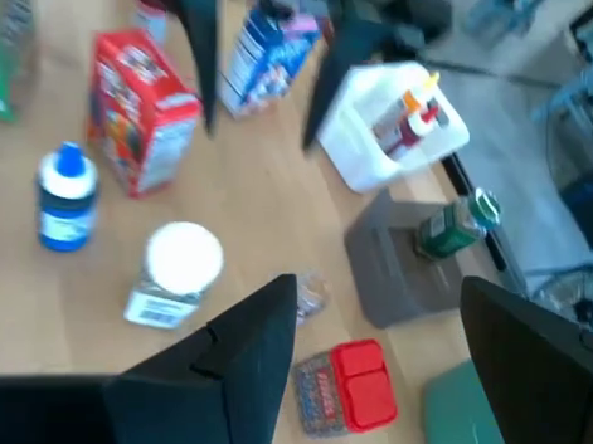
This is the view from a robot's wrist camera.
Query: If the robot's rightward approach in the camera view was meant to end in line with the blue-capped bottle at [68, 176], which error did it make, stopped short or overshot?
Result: overshot
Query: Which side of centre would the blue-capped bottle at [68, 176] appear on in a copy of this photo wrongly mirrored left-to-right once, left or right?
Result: right
